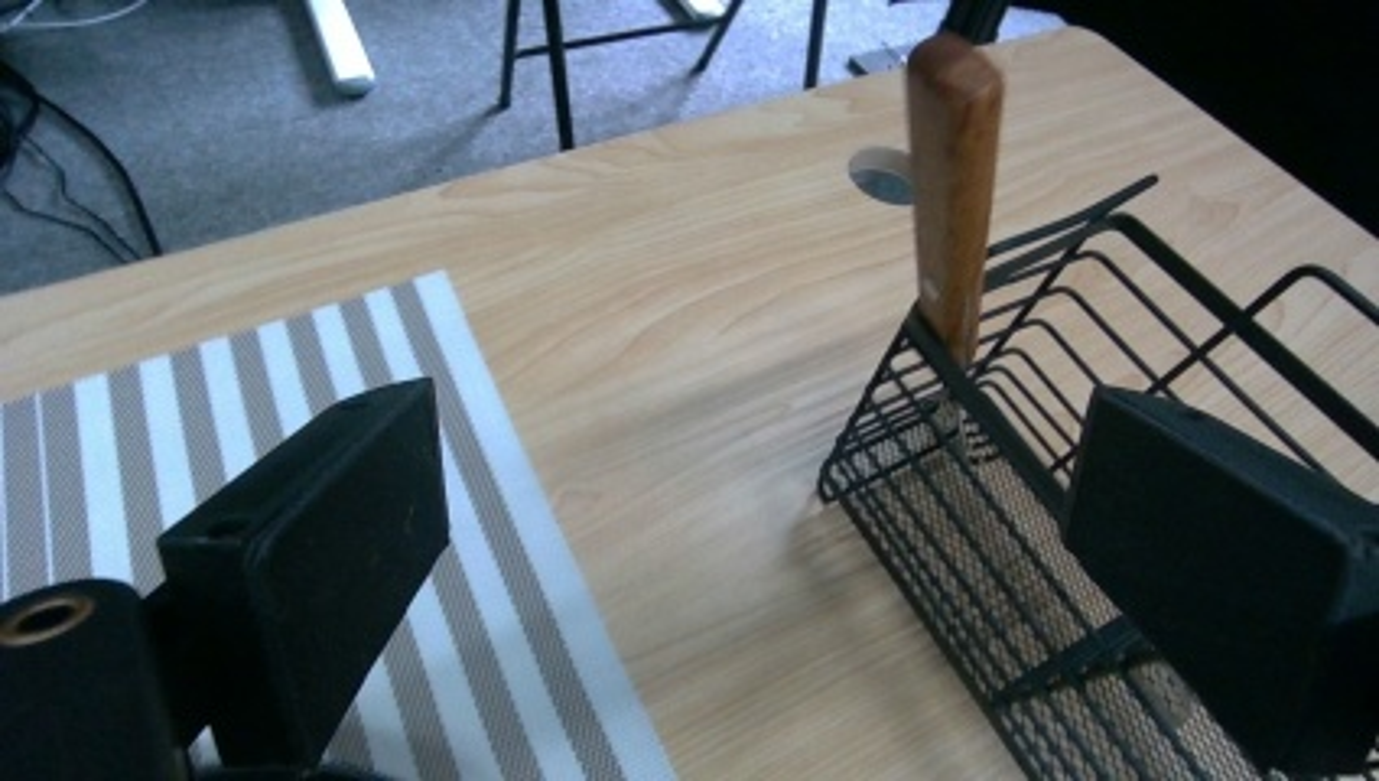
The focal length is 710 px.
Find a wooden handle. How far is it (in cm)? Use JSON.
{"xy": [954, 89], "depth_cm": 10.8}
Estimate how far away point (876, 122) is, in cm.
42.6
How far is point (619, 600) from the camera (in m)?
0.26
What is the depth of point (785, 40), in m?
1.50
